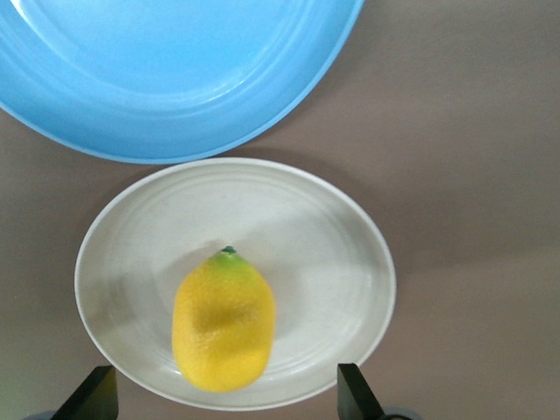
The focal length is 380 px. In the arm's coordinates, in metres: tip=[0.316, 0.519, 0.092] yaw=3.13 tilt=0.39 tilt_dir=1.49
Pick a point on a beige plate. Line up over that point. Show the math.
Beige plate: at (347, 242)
Going straight down, the gripper lands at: (233, 309)
Gap right in the picture ≈ 0.066 m
Gap up in the picture ≈ 0.020 m
Picture right, in the arm's axes = (cos(yaw), sin(yaw)) = (cos(3.13), sin(3.13)) = (-1.000, 0.012)
Picture up, in the arm's axes = (-sin(yaw), cos(yaw)) = (-0.012, -1.000)
Move = gap right × picture right + gap up × picture up = 0.066 × (-1.000, 0.012) + 0.020 × (-0.012, -1.000) = (-0.066, -0.019) m
Target = tip + move = (0.316, 0.519) + (-0.066, -0.019) = (0.250, 0.500) m
Length of the move = √((-0.066)² + (-0.019)²) = 0.069 m
Lined up before the move (within 0.02 m)? 0.069 ≥ 0.02, so no
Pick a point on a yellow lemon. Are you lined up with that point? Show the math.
Yellow lemon: at (223, 324)
Going straight down, the gripper lands at: (233, 309)
Gap right in the picture ≈ -0.005 m
Gap up in the picture ≈ -0.007 m
Picture right, in the arm's axes = (cos(yaw), sin(yaw)) = (cos(3.13), sin(3.13)) = (-1.000, 0.012)
Picture up, in the arm's axes = (-sin(yaw), cos(yaw)) = (-0.012, -1.000)
Move = gap right × picture right + gap up × picture up = -0.005 × (-1.000, 0.012) + (-0.007) × (-0.012, -1.000) = (0.005, 0.007) m
Target = tip + move = (0.316, 0.519) + (0.005, 0.007) = (0.321, 0.526) m
Length of the move = √(0.005² + 0.007²) = 0.009 m
Lined up (within 0.02 m)? 0.009 < 0.02, so yes
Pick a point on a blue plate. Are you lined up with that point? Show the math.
Blue plate: at (154, 68)
Going straight down, the gripper lands at: (233, 309)
Gap right in the picture ≈ -0.037 m
Gap up in the picture ≈ 0.115 m
Picture right, in the arm's axes = (cos(yaw), sin(yaw)) = (cos(3.13), sin(3.13)) = (-1.000, 0.012)
Picture up, in the arm's axes = (-sin(yaw), cos(yaw)) = (-0.012, -1.000)
Move = gap right × picture right + gap up × picture up = -0.037 × (-1.000, 0.012) + 0.115 × (-0.012, -1.000) = (0.036, -0.115) m
Target = tip + move = (0.316, 0.519) + (0.036, -0.115) = (0.352, 0.404) m
Length of the move = √(0.036² + (-0.115)²) = 0.121 m
Lined up (within 0.02 m)? 0.121 ≥ 0.02, so no
